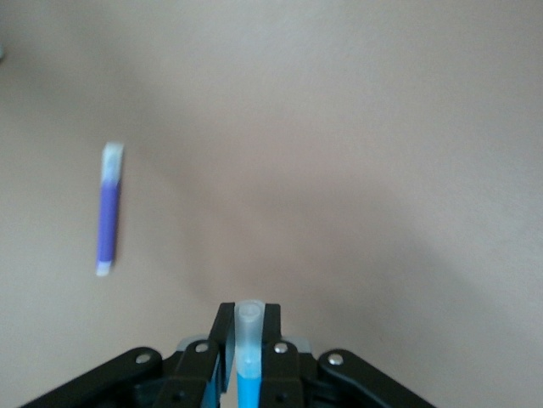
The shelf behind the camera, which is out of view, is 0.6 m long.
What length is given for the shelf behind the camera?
0.6 m
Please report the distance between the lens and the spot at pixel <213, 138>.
28.8 centimetres
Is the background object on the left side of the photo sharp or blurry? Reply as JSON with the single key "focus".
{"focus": "blurry"}
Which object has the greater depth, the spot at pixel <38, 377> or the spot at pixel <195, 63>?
The spot at pixel <38, 377>
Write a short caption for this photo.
Two markers and a black gripper
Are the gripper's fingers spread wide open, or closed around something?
Closed around something
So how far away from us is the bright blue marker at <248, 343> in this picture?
15.4 centimetres
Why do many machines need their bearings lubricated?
Lubrication reduces friction and wear between the moving parts.
